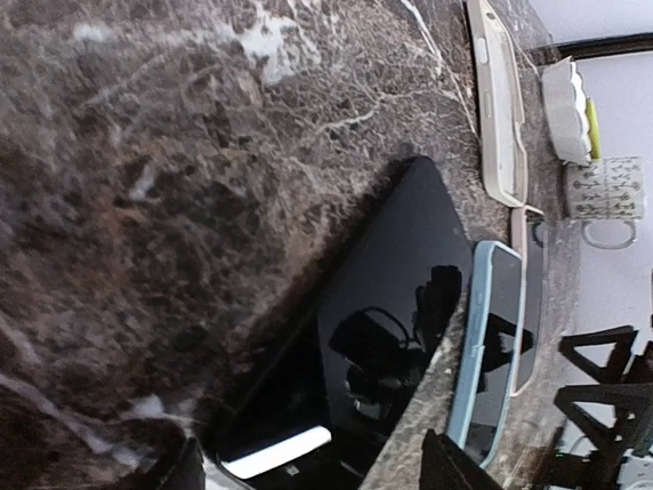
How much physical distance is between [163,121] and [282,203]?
0.043 meters

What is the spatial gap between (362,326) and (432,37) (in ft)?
0.529

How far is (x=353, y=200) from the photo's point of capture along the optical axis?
0.461 ft

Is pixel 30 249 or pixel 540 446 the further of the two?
pixel 540 446

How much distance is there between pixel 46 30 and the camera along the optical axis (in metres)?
0.064

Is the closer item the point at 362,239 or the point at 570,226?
the point at 362,239

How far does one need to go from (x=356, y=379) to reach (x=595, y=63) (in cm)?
84.3

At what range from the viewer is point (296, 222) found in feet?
0.395

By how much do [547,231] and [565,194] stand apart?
0.430 feet

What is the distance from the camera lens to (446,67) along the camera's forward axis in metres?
0.202

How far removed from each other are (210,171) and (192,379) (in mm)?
55

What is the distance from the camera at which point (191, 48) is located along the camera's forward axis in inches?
3.63

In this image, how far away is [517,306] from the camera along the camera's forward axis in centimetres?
25.3

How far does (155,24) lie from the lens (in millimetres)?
84

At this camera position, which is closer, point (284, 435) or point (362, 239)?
point (284, 435)

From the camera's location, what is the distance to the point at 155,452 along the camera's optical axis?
7.9cm

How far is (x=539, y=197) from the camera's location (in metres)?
0.355

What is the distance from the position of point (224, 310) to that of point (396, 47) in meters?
0.139

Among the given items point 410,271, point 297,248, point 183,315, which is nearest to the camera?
point 183,315

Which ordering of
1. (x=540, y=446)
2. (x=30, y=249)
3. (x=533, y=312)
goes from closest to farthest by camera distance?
(x=30, y=249) → (x=533, y=312) → (x=540, y=446)

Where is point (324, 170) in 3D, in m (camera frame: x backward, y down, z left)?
(-0.129, -0.025, 0.000)

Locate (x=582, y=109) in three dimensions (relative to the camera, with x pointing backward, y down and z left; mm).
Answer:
(-446, -189, -360)

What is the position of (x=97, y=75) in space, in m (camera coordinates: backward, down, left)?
(-0.075, -0.040, 0.053)
